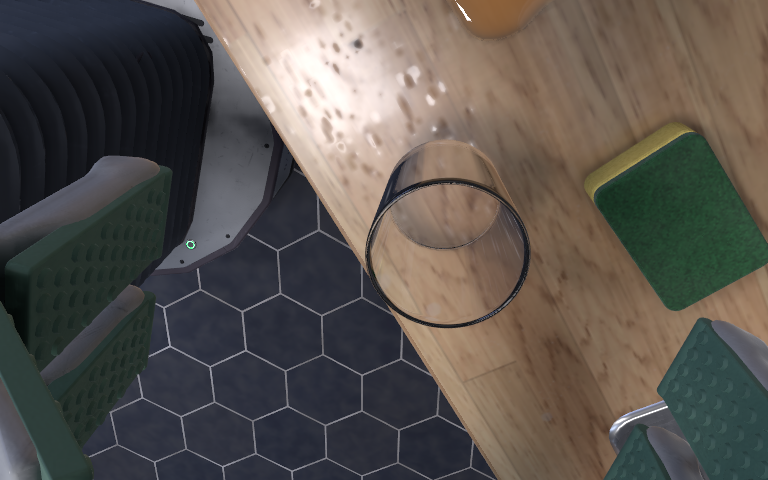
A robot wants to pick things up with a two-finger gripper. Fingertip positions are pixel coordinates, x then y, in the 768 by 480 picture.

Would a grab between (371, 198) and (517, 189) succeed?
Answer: Yes

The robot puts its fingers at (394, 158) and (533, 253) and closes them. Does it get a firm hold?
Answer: Yes

